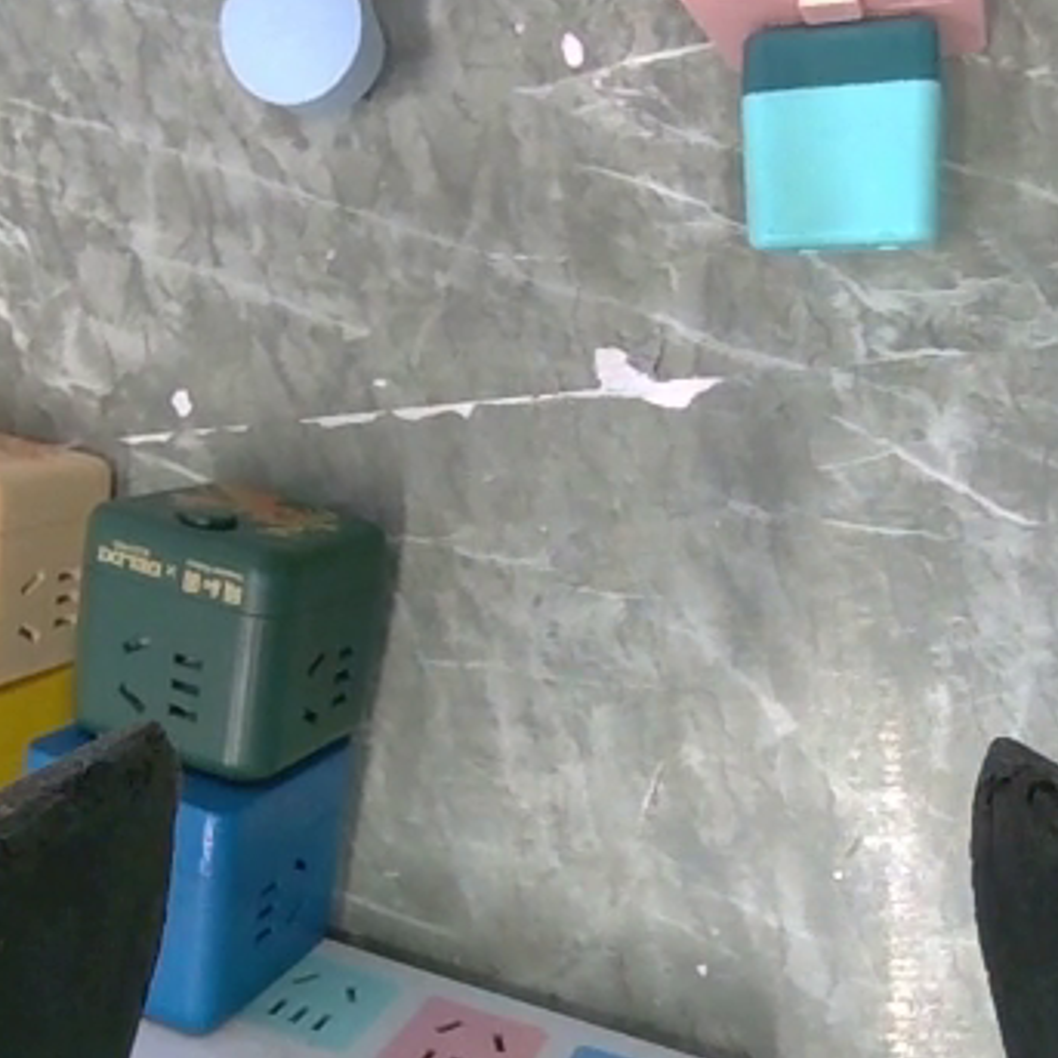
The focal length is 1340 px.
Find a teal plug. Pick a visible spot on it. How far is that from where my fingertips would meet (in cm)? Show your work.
Where the fingertips would meet: pixel (574, 760), depth ≈ 14.9 cm
Teal plug: pixel (837, 78), depth ≈ 27.4 cm
Forward = object depth − fingertip depth = 27.4 − 14.9 = 12.5 cm
Right of the fingertips ≈ 4.9 cm
Down from the fingertips ≈ -12.6 cm
Straight-line distance = √(forward² + right² + down²) = √(12.5² + 4.9² + (-12.6)²) = 18.4 cm
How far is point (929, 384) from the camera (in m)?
0.314
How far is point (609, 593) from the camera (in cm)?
34.2
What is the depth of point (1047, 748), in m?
0.316
